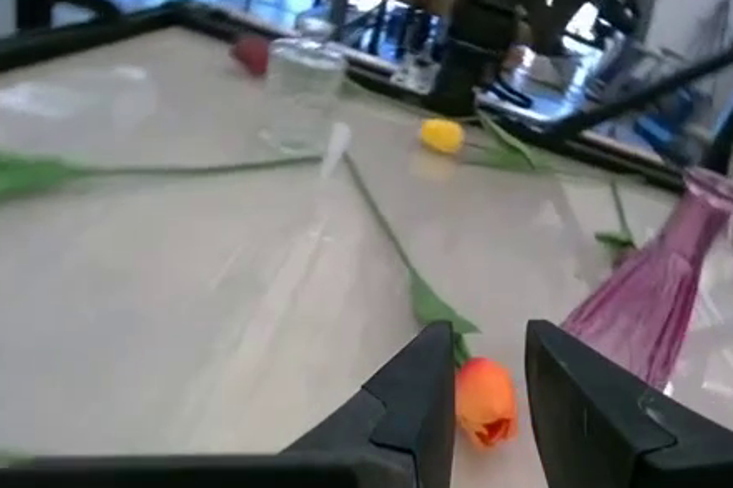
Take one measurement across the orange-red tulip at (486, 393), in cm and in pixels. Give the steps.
True span ~ 4.3 cm
Endpoints: (486, 358), (486, 447)
Span in pixels = 447 - 358 = 89 px
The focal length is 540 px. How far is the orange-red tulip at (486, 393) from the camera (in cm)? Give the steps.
Depth = focal length * true span / span in pixels = 540 * 4.3 / 89 = 26.1 cm
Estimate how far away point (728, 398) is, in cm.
38.2
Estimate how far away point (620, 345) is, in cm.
28.1
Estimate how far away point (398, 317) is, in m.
0.341
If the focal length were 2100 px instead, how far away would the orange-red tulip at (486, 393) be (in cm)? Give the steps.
Depth = focal length * true span / span in pixels = 2100 * 4.3 / 89 = 101.5 cm
